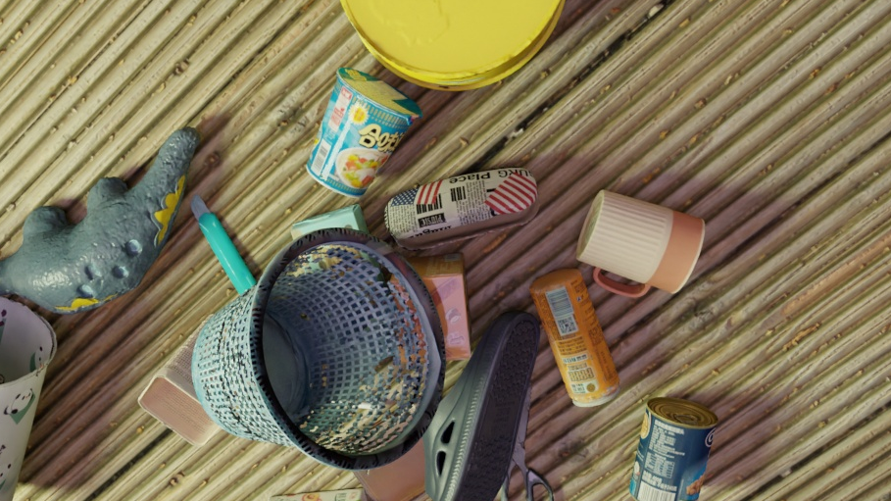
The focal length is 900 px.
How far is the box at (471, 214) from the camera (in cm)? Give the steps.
Opposite edges: (386, 226), (537, 188)
Physical size ~ 16.5 cm
Size in pixels = sqrt((537 - 386)**2 + (226 - 188)**2) = 156 px
Depth = focal length * physical size / size in pixels = 900 * 16.5 / 156 = 95.2 cm
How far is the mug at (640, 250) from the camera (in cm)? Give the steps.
Opposite edges: (580, 233), (694, 266)
Physical size ~ 12.6 cm
Size in pixels = sqrt((694 - 580)**2 + (266 - 233)**2) = 119 px
Depth = focal length * physical size / size in pixels = 900 * 12.6 / 119 = 95.3 cm
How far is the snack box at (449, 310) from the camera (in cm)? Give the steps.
Opposite edges: (429, 256), (469, 359)
Physical size ~ 11.9 cm
Size in pixels = sqrt((469 - 429)**2 + (359 - 256)**2) = 110 px
Depth = focal length * physical size / size in pixels = 900 * 11.9 / 110 = 97.4 cm
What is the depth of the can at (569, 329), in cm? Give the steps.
Opposite edges: (551, 271), (600, 404)
Physical size ~ 15.5 cm
Size in pixels = sqrt((600 - 551)**2 + (404 - 271)**2) = 142 px
Depth = focal length * physical size / size in pixels = 900 * 15.5 / 142 = 98.2 cm
